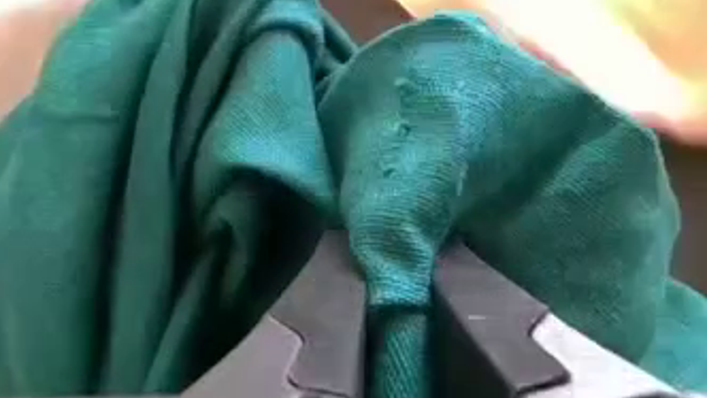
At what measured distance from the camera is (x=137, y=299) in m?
0.114

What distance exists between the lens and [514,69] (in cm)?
11.1

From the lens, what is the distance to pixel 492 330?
7.3cm

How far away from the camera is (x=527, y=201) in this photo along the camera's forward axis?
4.43 inches

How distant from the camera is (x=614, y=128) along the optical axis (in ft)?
0.373

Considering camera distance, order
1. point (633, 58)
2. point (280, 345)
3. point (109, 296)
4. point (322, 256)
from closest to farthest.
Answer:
1. point (280, 345)
2. point (322, 256)
3. point (109, 296)
4. point (633, 58)

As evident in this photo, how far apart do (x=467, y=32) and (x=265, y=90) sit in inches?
1.36

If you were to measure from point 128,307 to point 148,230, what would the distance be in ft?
0.042

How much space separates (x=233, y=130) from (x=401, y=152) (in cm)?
2.8

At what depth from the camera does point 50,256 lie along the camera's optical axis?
4.59 inches

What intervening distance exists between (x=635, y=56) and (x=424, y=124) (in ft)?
0.606

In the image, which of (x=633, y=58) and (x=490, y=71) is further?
(x=633, y=58)

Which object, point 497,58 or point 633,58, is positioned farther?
point 633,58

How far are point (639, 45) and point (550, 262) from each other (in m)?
0.177

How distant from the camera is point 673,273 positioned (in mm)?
274

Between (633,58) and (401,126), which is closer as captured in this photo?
(401,126)

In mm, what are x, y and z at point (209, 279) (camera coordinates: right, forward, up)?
(-23, 112, -13)

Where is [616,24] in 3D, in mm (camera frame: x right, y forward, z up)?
(99, 260, 66)

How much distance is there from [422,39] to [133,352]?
0.069 metres

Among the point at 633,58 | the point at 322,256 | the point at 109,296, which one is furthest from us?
the point at 633,58

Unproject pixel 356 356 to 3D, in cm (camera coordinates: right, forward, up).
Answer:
(0.0, 6.8, -1.5)

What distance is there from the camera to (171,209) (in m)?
0.114

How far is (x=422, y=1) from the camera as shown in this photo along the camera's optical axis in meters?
0.310
